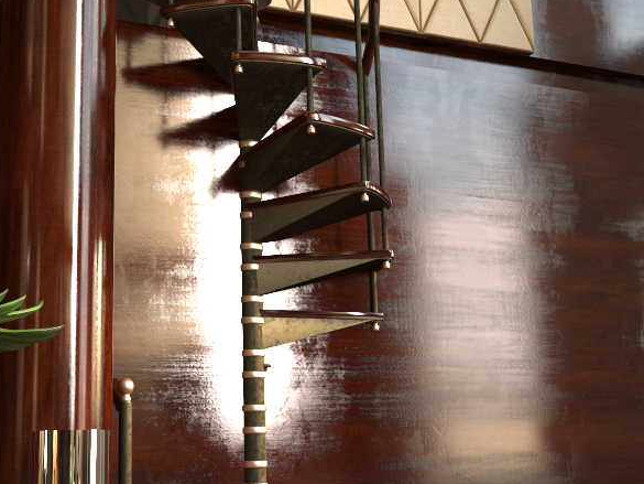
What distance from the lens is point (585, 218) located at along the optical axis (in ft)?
12.1

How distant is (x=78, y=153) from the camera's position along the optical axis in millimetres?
2507

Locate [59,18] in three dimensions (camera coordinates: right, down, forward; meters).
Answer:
(-0.69, -0.59, 2.56)

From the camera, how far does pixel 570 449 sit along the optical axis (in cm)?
344

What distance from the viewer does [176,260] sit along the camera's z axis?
9.72 feet

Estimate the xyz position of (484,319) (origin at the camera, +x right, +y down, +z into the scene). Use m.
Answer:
(0.57, 0.27, 3.40)

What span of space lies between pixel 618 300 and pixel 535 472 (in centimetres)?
75

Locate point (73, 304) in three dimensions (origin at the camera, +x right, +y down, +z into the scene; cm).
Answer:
(-62, 16, 242)

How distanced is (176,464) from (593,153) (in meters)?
2.00

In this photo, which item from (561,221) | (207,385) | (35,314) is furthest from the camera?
(561,221)

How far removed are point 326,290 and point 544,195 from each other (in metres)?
0.98

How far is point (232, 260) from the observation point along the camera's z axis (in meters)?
3.04

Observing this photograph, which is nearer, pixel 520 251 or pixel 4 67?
pixel 4 67

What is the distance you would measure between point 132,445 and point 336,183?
1.08 m

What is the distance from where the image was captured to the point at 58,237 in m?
2.44

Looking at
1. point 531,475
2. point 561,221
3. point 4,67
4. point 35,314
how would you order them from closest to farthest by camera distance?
1. point 35,314
2. point 4,67
3. point 531,475
4. point 561,221

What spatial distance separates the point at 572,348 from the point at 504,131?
83cm

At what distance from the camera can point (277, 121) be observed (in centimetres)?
321

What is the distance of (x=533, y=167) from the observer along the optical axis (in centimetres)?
362

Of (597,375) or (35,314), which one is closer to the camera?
(35,314)

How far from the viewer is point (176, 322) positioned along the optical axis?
2.92 meters

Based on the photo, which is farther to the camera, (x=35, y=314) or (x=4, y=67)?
(x=4, y=67)

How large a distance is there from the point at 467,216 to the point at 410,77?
0.53 m
